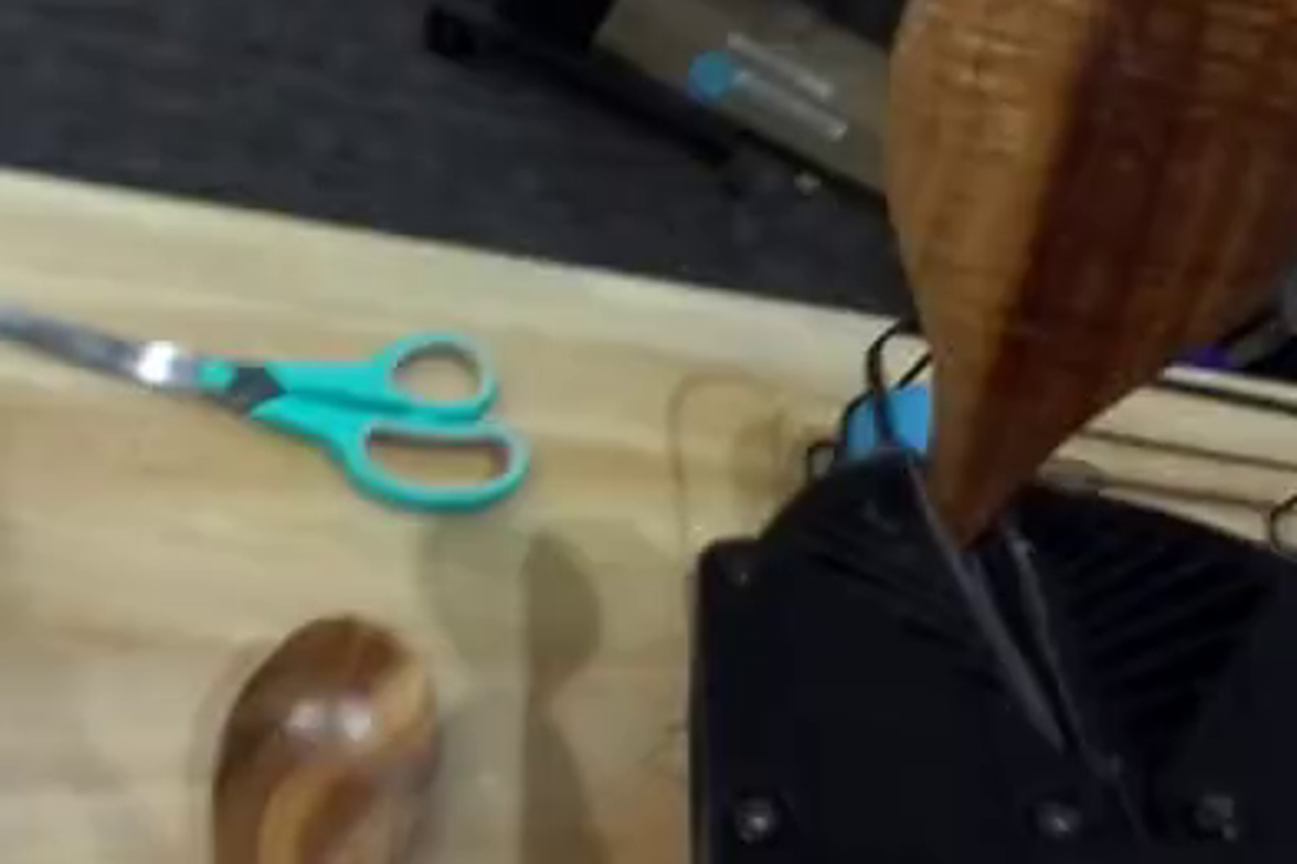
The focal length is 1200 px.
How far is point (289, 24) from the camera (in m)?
1.714
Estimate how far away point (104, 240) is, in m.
0.458
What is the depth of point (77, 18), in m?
1.552
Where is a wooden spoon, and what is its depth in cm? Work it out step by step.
Position in the image: (332, 723)
Endpoints: (213, 806), (421, 806)
Span in pixels = 421 − 213 = 208 px
Actual span ≈ 6.4 cm
Distance = focal length × actual span / span in pixels = 1200 × 6.4 / 208 = 36.9 cm
